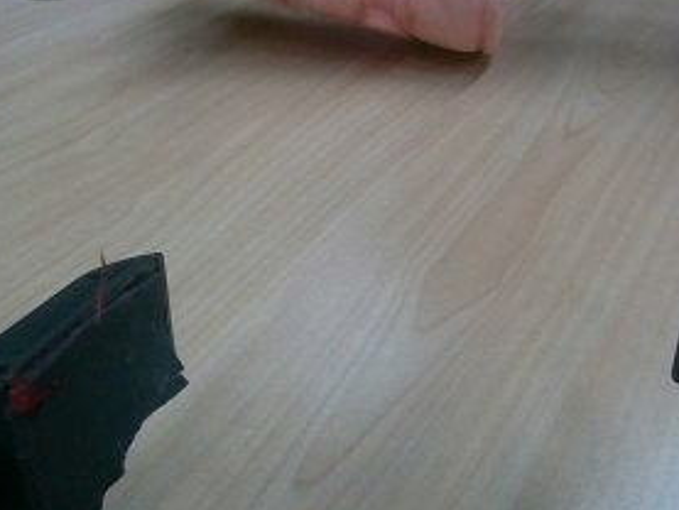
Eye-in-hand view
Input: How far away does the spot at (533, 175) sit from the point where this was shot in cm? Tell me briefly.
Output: Approximately 21.8 centimetres.
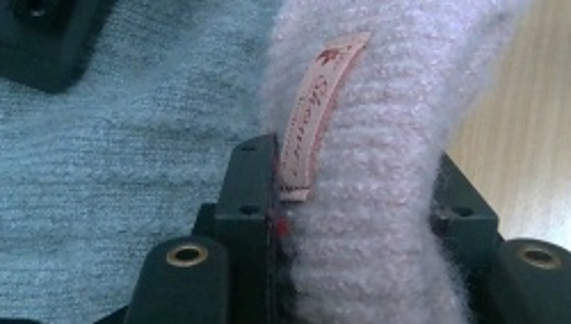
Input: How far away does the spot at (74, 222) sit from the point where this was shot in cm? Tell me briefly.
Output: Approximately 10.4 centimetres.
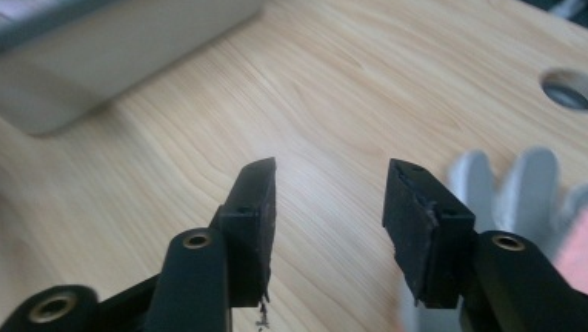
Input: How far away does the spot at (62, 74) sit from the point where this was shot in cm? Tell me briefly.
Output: Approximately 23.7 centimetres.
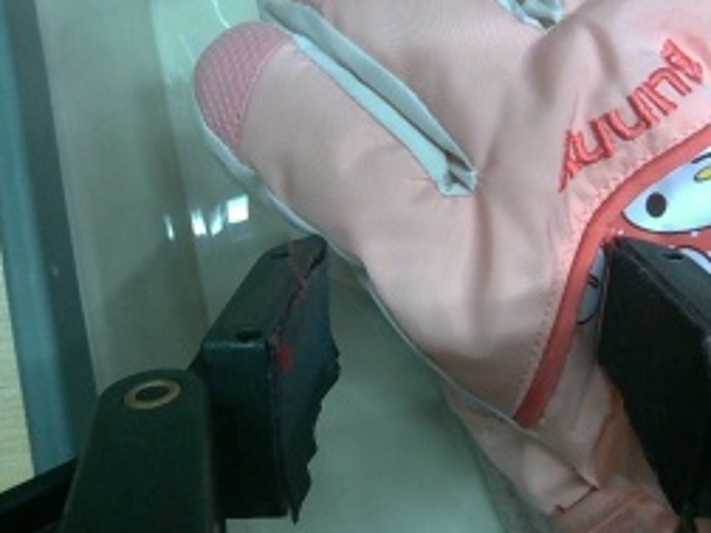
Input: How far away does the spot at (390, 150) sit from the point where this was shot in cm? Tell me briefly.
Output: Approximately 8.7 centimetres.
